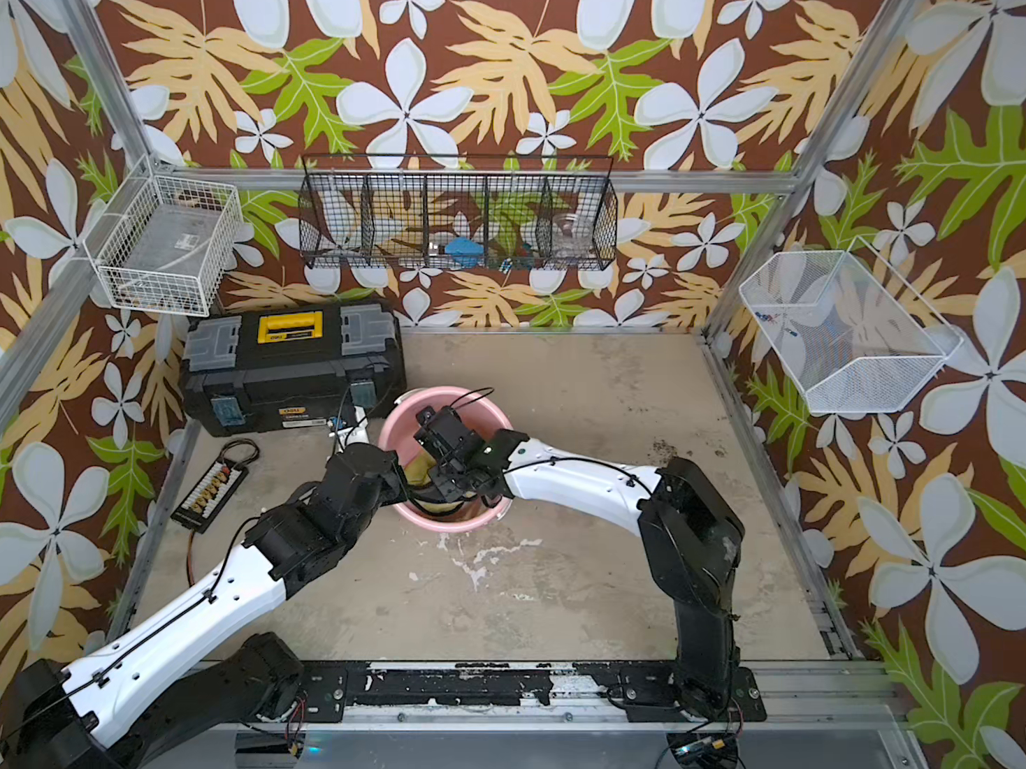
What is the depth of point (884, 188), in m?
0.780
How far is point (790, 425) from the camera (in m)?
0.992
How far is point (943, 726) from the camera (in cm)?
67.5
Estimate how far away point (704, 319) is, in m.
1.253
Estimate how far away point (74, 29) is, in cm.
75.3
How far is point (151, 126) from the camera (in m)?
0.889
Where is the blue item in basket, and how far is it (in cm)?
(464, 251), 96.2 cm
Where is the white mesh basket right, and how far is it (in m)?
(854, 337), 0.829 m
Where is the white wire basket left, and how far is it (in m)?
(165, 244), 0.878 m
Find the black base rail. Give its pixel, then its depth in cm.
(651, 690), 76.0 cm
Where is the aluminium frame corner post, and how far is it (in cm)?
(859, 82), 81.2 cm
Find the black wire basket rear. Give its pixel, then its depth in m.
(382, 210), 0.992 m
